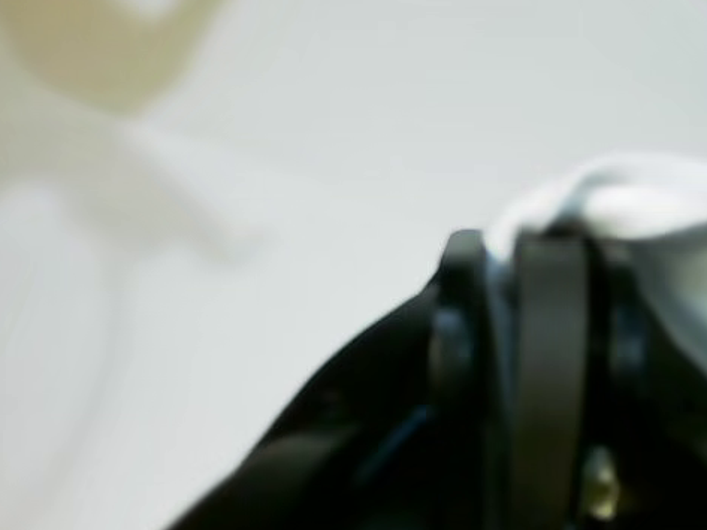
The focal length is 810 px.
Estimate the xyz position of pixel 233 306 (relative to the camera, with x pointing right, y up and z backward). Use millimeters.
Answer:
(-34, -13, -262)

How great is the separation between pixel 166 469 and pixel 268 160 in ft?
0.356

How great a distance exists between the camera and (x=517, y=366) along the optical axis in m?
0.090

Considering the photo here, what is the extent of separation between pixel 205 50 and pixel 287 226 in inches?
3.42

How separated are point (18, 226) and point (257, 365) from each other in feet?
0.324

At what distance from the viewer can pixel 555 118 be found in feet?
0.907

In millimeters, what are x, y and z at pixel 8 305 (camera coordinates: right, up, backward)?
(-102, -13, -278)

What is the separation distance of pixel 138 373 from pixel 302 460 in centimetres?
18.8

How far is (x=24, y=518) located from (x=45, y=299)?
0.069 meters

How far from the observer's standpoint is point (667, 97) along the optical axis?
0.271m

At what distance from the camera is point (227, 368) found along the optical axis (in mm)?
251

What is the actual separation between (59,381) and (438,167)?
0.432 feet

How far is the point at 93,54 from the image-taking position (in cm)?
33.1

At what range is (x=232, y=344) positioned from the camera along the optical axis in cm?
25.5

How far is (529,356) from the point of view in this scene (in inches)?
3.54

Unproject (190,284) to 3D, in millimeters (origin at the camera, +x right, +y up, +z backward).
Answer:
(-48, -7, -269)

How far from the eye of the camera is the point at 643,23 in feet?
0.949

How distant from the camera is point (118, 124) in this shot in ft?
1.019
